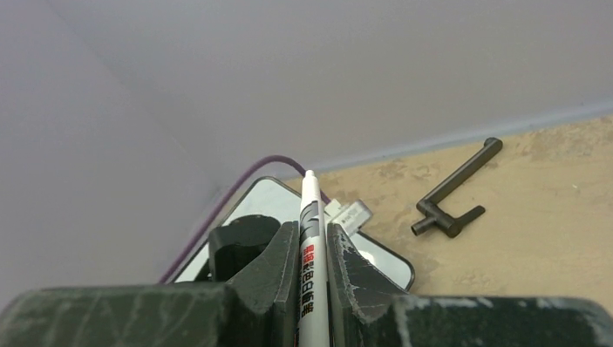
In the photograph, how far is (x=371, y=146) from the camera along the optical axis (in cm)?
84.7

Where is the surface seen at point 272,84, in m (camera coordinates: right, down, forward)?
(-0.072, -0.190, 0.805)

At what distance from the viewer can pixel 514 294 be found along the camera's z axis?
48.6 centimetres

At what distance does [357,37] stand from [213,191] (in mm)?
654

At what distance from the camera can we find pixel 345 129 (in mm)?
833

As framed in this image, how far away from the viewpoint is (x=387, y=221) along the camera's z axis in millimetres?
695

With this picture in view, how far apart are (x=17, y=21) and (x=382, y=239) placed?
0.85 m

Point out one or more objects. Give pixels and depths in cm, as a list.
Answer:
- pen (309, 215): 15.0 cm

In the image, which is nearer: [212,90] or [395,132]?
[395,132]

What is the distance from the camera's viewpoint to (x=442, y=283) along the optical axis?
1.801 ft

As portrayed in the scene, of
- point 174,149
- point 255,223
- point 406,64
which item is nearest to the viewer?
point 255,223

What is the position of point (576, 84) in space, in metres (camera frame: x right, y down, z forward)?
(0.454, -0.150, 0.611)

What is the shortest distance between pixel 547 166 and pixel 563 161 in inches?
0.95

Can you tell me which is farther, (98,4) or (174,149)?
(174,149)

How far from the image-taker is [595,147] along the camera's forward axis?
571mm

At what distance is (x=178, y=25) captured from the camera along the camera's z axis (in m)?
0.77

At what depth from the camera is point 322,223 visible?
5.50 inches

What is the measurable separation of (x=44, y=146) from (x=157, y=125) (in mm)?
276
